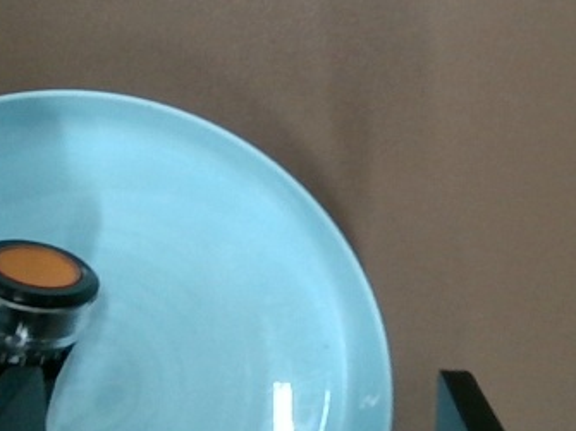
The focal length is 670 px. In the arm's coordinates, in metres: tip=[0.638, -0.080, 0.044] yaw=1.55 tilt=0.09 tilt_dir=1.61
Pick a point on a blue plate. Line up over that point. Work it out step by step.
Blue plate: at (220, 414)
Spot straight below the gripper: (236, 342)
Gap right in the image ~ -0.007 m
Gap up in the image ~ -0.023 m
Image right, in the arm's axes = (cos(yaw), sin(yaw)) = (cos(1.55), sin(1.55)) = (0.021, 1.000)
Image up, in the arm's axes = (-sin(yaw), cos(yaw)) = (-1.000, 0.021)
Move = gap right * image right + gap up * image up = -0.007 * (0.021, 1.000) + (-0.023) * (-1.000, 0.021) = (0.023, -0.007) m
Target = tip + move = (0.638, -0.080) + (0.023, -0.007) = (0.661, -0.087) m
Distance to move = sqrt(0.023**2 + (-0.007)**2) = 0.024 m
Lined up already (within 0.02 m)? 0.024 >= 0.02, so no
